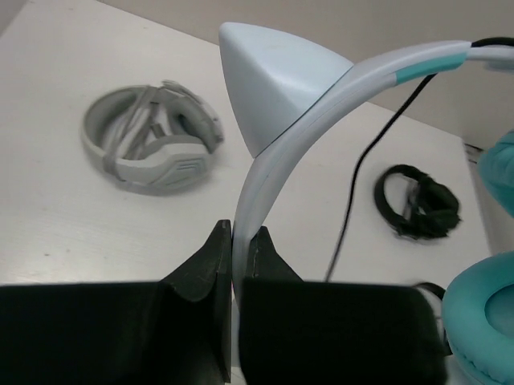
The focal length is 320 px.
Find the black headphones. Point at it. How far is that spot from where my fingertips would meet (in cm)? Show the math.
Where the fingertips would meet: at (244, 230), depth ≈ 14.9 cm
Black headphones: at (432, 204), depth ≈ 68.2 cm
Forward = object depth − fingertip depth = 68.2 − 14.9 = 53.3 cm
Right of the fingertips ≈ 38.8 cm
Down from the fingertips ≈ 0.4 cm
Total distance = √(forward² + right² + down²) = √(53.3² + 38.8² + 0.4²) = 65.9 cm
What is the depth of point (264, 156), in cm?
11.6
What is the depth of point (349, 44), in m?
0.681
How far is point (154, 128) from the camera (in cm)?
56.0
